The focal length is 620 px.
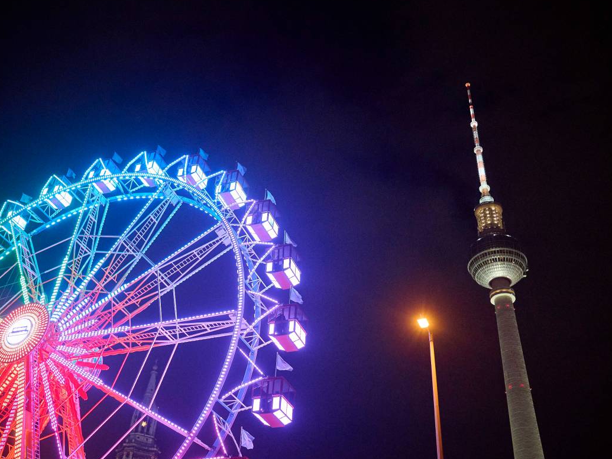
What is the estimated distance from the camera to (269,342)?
25.3m

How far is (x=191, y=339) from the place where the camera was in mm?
22313

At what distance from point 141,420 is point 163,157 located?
11.6 metres

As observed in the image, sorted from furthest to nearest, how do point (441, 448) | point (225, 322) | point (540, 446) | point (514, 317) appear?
point (514, 317)
point (540, 446)
point (225, 322)
point (441, 448)

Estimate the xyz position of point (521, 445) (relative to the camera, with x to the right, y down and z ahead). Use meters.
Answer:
(16.54, 16.57, 47.04)

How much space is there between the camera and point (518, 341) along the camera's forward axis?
5295 cm

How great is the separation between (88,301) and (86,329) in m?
1.25

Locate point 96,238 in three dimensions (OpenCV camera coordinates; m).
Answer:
(-8.68, 0.38, 25.43)

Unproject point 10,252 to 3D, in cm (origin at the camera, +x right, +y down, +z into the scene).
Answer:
(-1332, 106, 2764)

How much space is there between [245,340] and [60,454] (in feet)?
26.4

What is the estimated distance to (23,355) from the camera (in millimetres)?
21291

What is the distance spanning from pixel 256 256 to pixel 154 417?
8.30 m

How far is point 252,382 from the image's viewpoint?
23645 millimetres

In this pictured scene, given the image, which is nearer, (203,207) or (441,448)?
(441,448)

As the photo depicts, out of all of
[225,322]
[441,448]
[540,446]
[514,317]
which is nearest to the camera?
[441,448]

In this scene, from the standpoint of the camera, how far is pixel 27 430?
19.4 metres

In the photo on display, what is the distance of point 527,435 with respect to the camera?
47403 mm

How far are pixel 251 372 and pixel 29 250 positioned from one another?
1070 centimetres

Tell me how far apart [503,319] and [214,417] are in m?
40.2

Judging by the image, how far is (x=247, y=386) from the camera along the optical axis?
23610 mm

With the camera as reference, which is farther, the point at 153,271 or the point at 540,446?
the point at 540,446

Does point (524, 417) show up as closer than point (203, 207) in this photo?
No

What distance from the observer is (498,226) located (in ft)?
208
